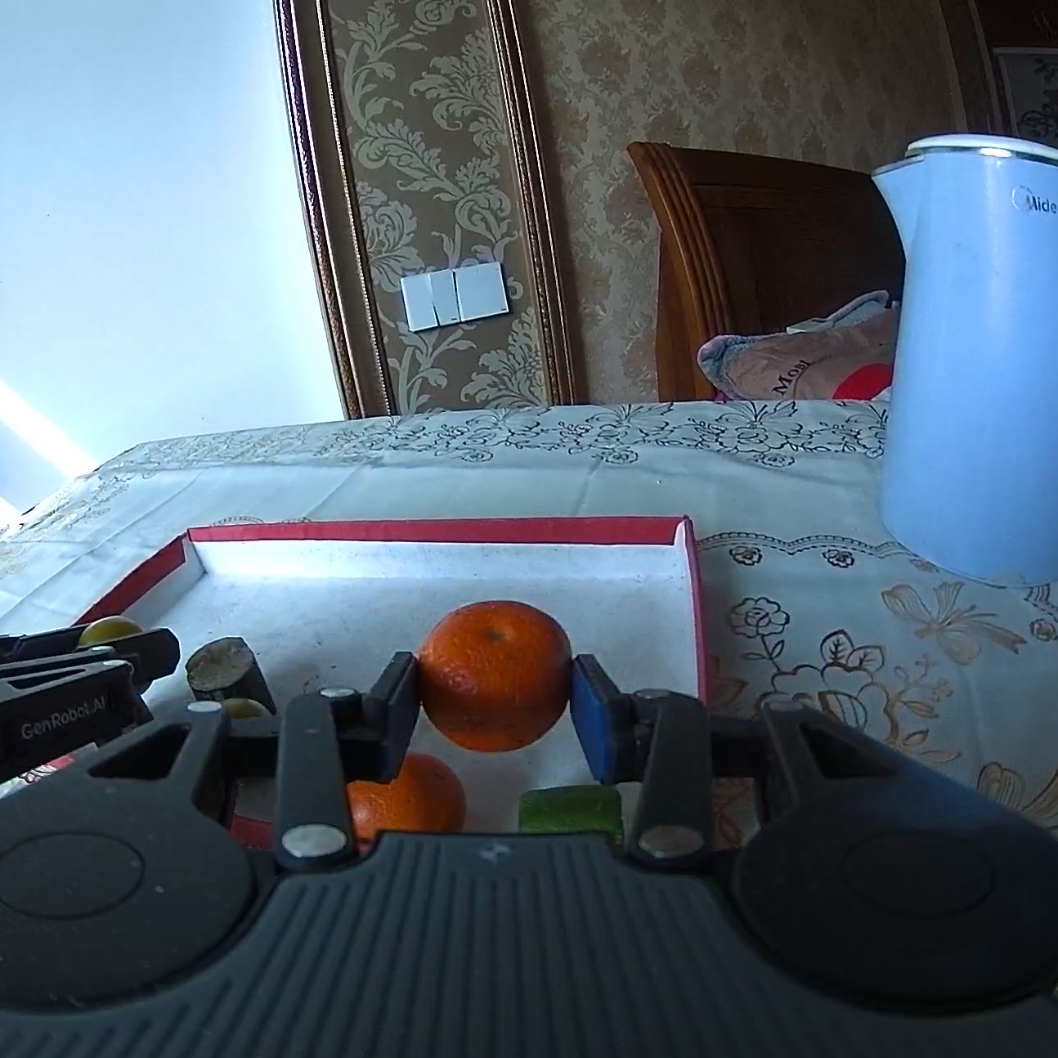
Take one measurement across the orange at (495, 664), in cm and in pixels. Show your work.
True size ~ 3.6 cm
Opposite edges: (495, 601), (495, 751)
Apparent size = 751 - 601 = 150 px
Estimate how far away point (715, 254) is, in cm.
104.8
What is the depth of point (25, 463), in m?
0.81
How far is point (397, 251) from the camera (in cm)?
88.8
